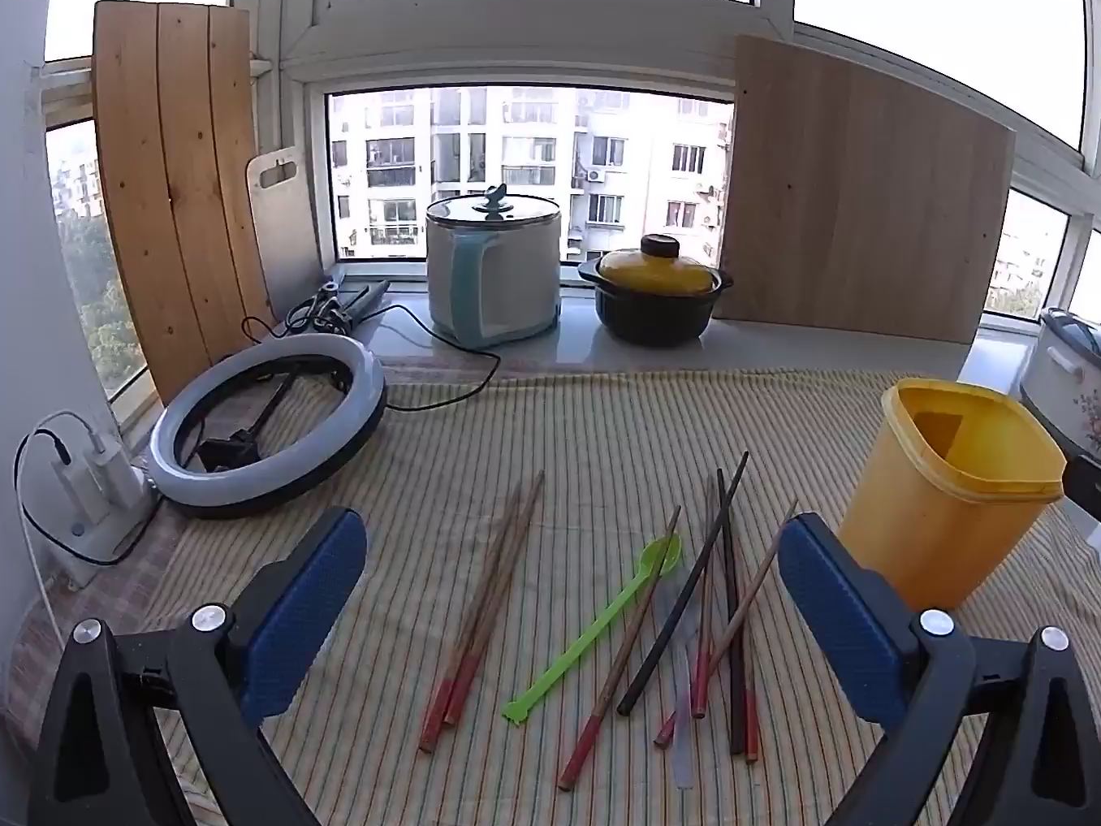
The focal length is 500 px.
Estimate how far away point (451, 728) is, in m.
0.218
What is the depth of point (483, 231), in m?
0.520
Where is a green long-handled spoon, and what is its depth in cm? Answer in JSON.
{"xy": [662, 549], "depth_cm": 33.1}
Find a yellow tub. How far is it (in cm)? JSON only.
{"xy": [960, 473], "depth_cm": 20.0}
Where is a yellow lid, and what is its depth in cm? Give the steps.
Pixel: (657, 270)
Opposite edges: (598, 264), (701, 264)
Size in pixels = 701 - 598 = 103 px
Physical size ≈ 13.0 cm
Distance = focal length · physical size / size in pixels = 500 · 13.0 / 103 = 63.1 cm
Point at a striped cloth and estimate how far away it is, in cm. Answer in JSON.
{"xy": [621, 447], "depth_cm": 44.3}
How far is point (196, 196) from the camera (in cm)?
41.7
